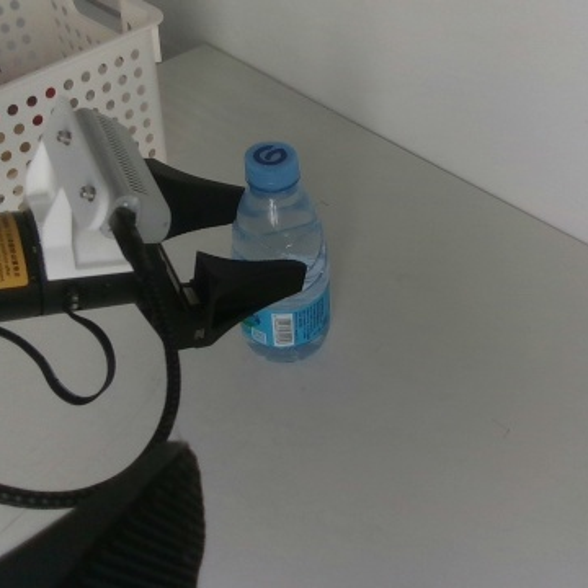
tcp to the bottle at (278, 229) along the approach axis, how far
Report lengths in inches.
Along the tool axis, the bottle at (278, 229) sits beyond the tool tip by 13.3in.

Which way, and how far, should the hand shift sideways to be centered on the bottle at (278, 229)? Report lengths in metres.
The left/right displacement of the bottle at (278, 229) relative to the tool tip is 0.074m to the left.

